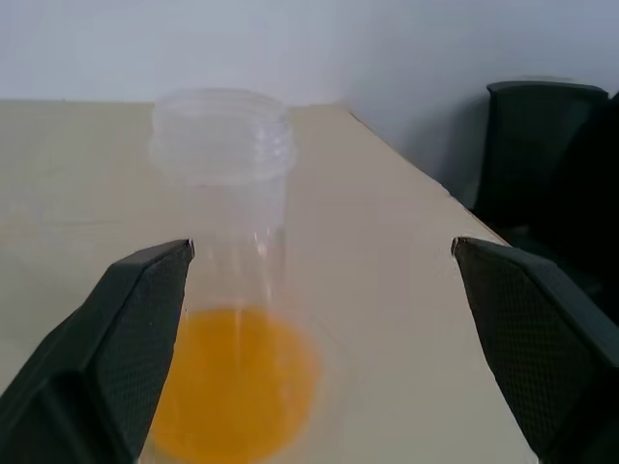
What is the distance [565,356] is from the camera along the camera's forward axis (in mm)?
62

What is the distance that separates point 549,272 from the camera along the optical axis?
7.2 centimetres

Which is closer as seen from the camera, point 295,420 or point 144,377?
point 144,377

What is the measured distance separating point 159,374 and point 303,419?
0.476 feet

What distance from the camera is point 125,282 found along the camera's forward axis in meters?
0.07

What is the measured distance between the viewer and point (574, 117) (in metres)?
0.80

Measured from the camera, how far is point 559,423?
0.208 ft

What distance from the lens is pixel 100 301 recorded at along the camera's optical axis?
0.07 meters

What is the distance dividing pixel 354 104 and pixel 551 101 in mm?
421

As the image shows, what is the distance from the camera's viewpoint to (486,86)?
2.859ft

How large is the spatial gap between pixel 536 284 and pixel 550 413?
22 mm

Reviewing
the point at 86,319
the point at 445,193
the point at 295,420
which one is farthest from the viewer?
the point at 445,193

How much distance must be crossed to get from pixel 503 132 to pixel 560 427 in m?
0.89

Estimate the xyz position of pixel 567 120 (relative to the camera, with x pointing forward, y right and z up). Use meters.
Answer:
(0.808, 0.564, 0.239)

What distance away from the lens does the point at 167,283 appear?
0.08 metres

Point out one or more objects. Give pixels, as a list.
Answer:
- clear conical flask [224, 156]

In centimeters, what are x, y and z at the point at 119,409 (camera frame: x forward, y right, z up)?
(6.2, -3.0, -2.9)

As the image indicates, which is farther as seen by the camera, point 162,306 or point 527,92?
point 527,92
